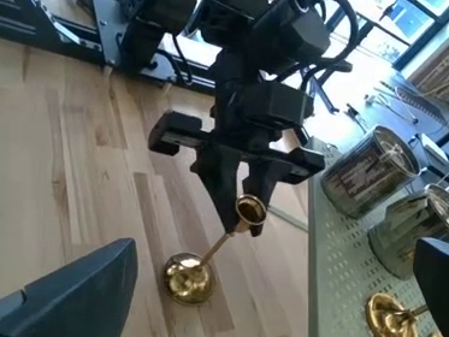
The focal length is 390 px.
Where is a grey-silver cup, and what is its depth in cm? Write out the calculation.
Position in the image: (377, 167)
Opposite edges: (333, 205), (405, 142)
Apparent size = √((405 - 333)² + (205 - 142)²) = 96 px
Actual size ≈ 11.4 cm
Depth = focal length × actual size / apparent size = 390 × 11.4 / 96 = 46.3 cm
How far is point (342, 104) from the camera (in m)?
3.539
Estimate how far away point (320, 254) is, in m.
0.399
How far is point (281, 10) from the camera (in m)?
0.358
